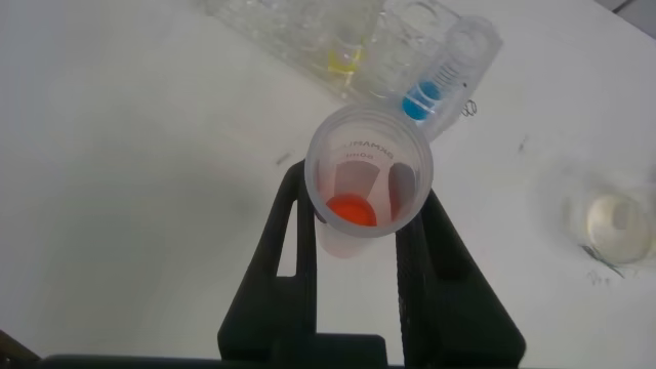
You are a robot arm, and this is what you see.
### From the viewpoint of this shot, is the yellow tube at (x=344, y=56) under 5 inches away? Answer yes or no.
no

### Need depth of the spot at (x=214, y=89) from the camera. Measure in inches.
11.8

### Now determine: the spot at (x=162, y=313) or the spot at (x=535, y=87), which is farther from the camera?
spot at (x=535, y=87)

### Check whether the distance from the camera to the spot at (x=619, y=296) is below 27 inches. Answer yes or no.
yes

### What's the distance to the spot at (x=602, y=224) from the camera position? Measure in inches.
12.2

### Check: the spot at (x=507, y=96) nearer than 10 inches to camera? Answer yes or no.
no

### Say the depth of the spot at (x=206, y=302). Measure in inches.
10.7

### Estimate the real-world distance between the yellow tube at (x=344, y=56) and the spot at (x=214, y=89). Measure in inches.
4.8

